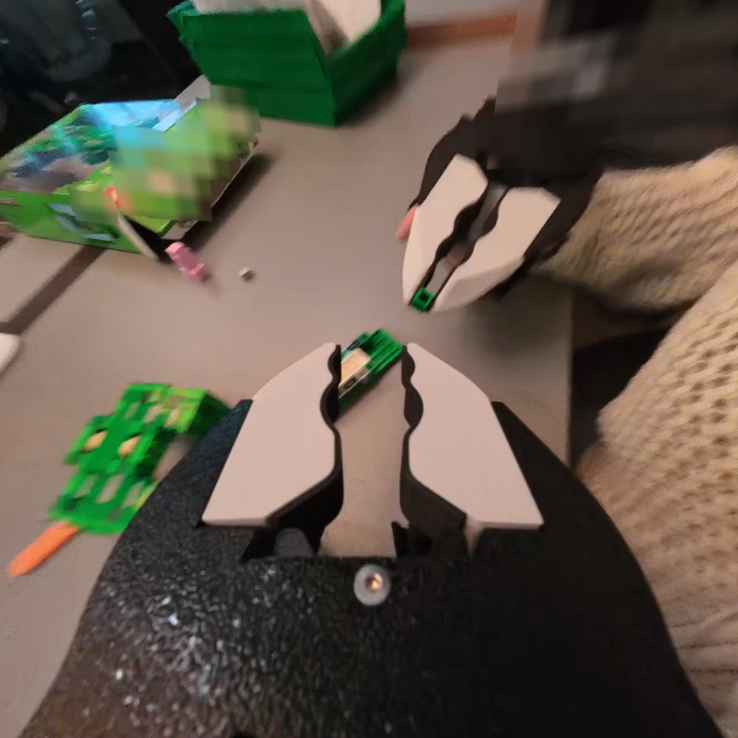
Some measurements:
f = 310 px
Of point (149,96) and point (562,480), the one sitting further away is point (149,96).
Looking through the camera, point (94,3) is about two hundred twenty-one centimetres away.
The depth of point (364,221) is thirty-six centimetres.
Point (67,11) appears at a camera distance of two hundred eighteen centimetres.
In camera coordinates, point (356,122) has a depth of forty-eight centimetres.
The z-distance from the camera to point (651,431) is eighteen centimetres.
